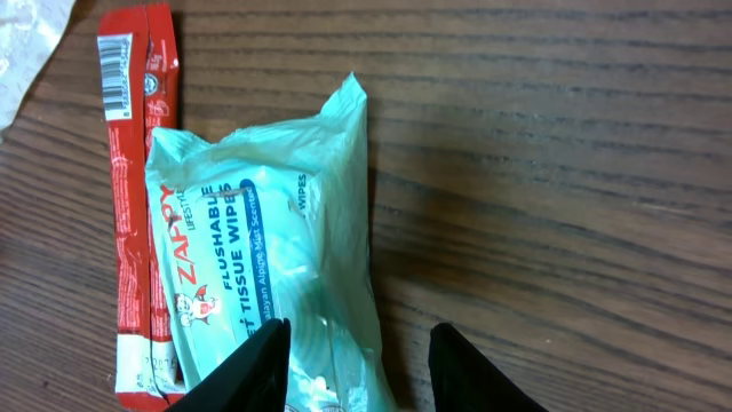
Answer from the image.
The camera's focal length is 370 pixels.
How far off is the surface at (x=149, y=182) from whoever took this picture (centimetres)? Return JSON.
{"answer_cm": 11.8}
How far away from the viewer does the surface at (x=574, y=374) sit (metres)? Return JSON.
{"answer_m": 0.116}
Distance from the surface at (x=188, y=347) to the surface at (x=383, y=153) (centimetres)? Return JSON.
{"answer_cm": 9.0}
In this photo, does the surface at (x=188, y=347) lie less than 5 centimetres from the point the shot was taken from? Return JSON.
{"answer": false}
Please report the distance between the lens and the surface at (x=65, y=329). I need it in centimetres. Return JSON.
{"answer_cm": 16.4}
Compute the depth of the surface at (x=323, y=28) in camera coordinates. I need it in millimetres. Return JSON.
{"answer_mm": 127}
